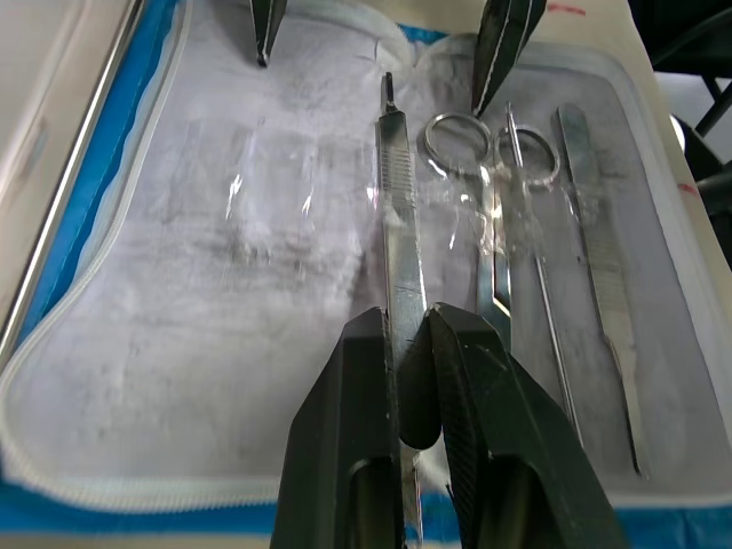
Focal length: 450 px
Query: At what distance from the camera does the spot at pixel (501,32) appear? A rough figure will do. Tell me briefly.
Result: The camera is 0.14 metres from the spot at pixel (501,32).
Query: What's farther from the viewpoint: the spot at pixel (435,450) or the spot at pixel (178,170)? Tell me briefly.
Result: The spot at pixel (178,170).
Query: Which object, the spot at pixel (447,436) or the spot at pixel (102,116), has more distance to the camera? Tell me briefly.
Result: The spot at pixel (102,116) is further.
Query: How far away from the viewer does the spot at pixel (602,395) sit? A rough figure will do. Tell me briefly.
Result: 0.11 metres from the camera.
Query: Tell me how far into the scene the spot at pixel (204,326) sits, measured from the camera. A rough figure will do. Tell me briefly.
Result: The depth is 0.10 metres.
